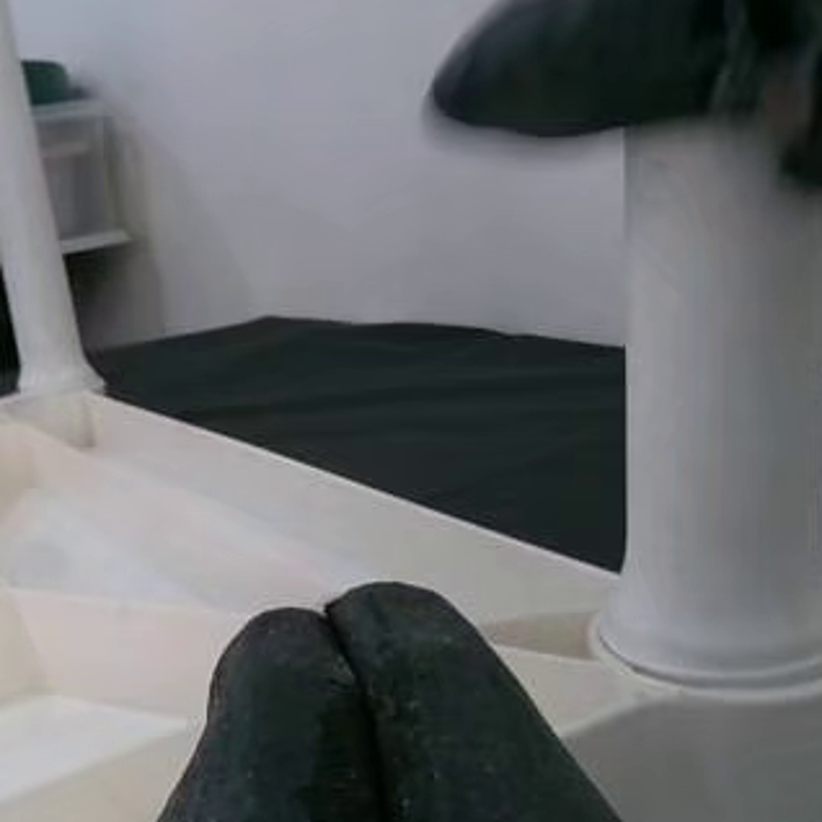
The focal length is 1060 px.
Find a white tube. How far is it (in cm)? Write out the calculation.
Position in the image: (725, 600)
Edges: (725, 687), (757, 140)
Size in pixels = √((757 - 725)² + (687 - 140)²) = 548 px
Real size ≈ 10.9 cm
Depth = focal length × real size / size in pixels = 1060 × 10.9 / 548 = 21.1 cm
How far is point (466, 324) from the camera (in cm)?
82.7
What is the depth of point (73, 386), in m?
0.635
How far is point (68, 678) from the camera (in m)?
0.317
